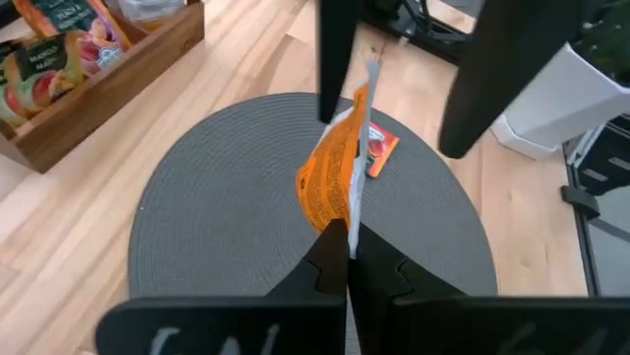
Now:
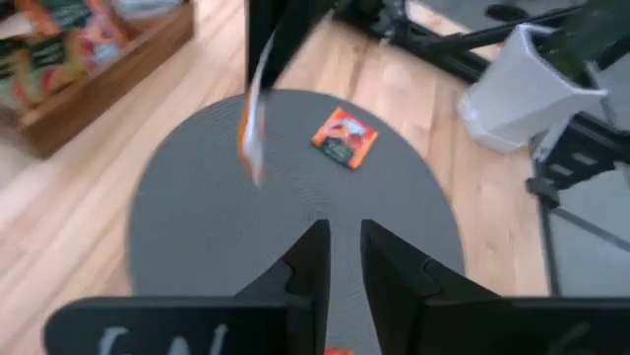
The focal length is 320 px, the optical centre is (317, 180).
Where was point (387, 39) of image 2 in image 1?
[407, 38]
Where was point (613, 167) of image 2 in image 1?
out of view
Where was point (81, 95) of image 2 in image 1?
[82, 101]
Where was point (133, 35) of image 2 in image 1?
[138, 37]
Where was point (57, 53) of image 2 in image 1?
[53, 57]
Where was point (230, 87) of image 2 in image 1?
[241, 91]
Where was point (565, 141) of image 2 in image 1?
[602, 145]
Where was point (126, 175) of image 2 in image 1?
[130, 186]
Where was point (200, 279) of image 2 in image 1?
hidden
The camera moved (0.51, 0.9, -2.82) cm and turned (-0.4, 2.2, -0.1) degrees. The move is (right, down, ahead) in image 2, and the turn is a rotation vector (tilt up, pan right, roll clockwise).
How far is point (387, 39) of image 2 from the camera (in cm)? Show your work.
In image 1: (407, 38)
Lens distortion: small
Without the rotation = (407, 38) rotated by (0.4, -2.2, 0.1) degrees = (394, 37)
Disparity in x = 394 - 387 = 7 px, too small to triangulate
Depth by eye ≈ 54.7 cm
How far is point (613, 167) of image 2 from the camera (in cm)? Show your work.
In image 1: out of view, so can't triangulate
Depth by eye ≈ 62.6 cm
